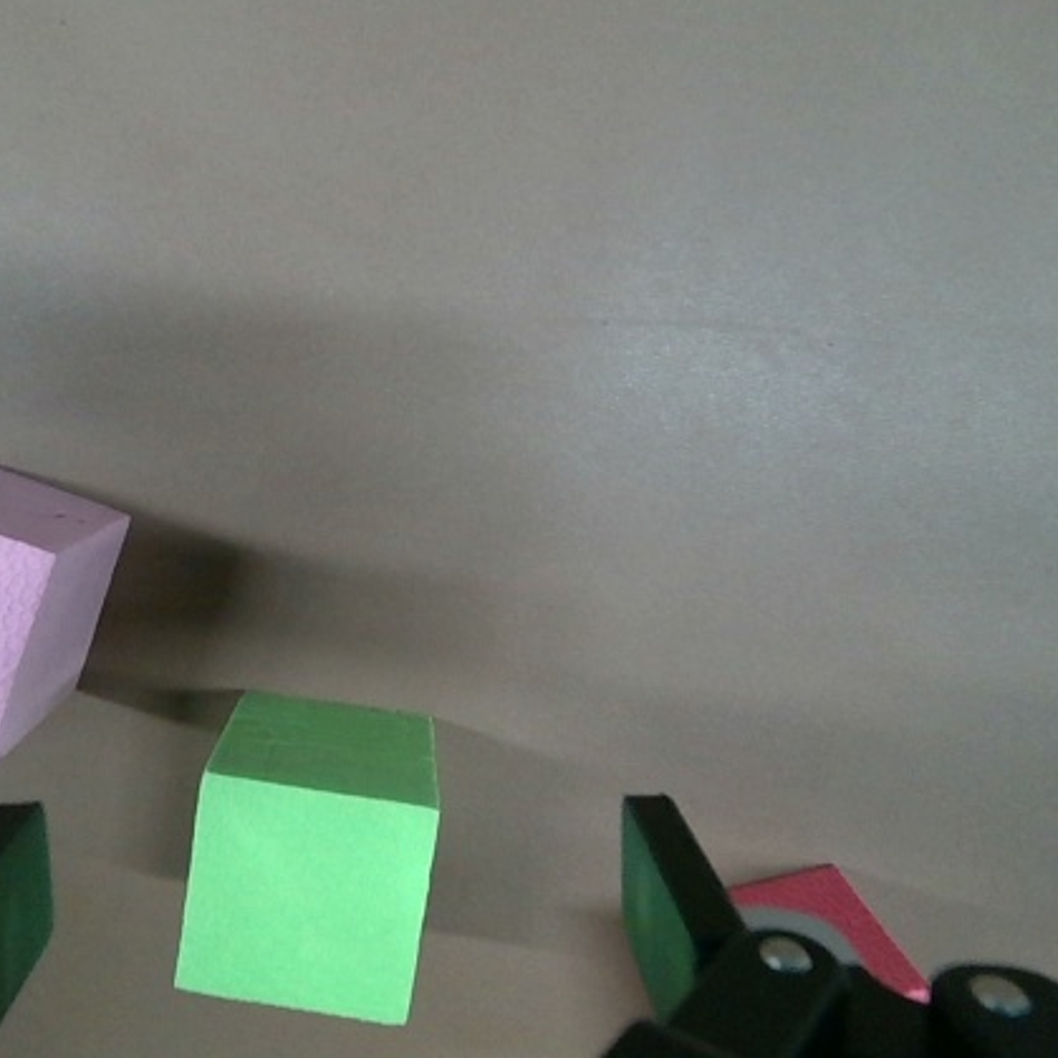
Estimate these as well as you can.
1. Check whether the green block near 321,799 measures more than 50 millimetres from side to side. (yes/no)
Yes.
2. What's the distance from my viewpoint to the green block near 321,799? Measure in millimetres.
245 millimetres.
